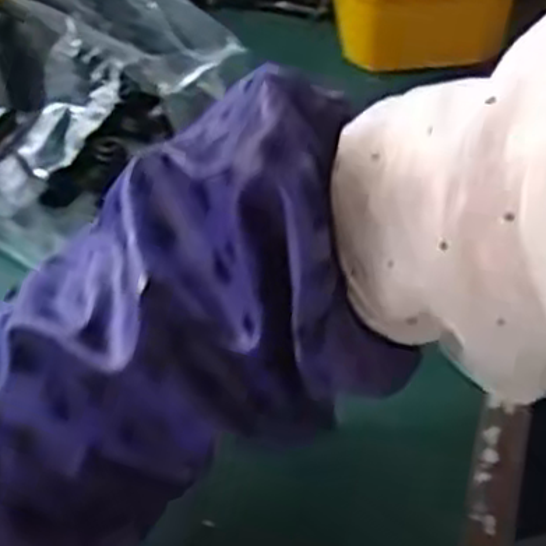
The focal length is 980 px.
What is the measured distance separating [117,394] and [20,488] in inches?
1.65

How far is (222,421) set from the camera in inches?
11.99

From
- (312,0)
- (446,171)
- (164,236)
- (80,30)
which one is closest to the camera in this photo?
(446,171)

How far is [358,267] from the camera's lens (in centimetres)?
30.5

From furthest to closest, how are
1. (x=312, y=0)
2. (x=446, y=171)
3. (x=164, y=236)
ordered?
(x=312, y=0), (x=164, y=236), (x=446, y=171)

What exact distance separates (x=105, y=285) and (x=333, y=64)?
379 millimetres

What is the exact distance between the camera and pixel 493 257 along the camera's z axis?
0.897 ft

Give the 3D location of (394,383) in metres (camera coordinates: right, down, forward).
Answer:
(0.040, 0.036, 0.331)

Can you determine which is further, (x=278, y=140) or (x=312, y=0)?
(x=312, y=0)

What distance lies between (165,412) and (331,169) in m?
0.090

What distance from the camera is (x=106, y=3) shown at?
1.782ft

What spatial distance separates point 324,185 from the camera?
0.292 meters

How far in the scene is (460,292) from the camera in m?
0.285

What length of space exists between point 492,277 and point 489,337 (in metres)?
0.028

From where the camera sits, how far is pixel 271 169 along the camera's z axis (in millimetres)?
272

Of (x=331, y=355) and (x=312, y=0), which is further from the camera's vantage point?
(x=312, y=0)

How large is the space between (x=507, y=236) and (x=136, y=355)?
0.363 ft

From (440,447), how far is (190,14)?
25.7 cm

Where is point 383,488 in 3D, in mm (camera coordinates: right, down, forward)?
(53, 104, 487)

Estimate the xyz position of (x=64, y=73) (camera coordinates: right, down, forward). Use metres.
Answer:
(-0.113, -0.109, 0.520)

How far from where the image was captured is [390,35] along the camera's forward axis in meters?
0.571

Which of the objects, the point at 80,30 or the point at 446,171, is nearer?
the point at 446,171

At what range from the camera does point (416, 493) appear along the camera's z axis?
0.489 m
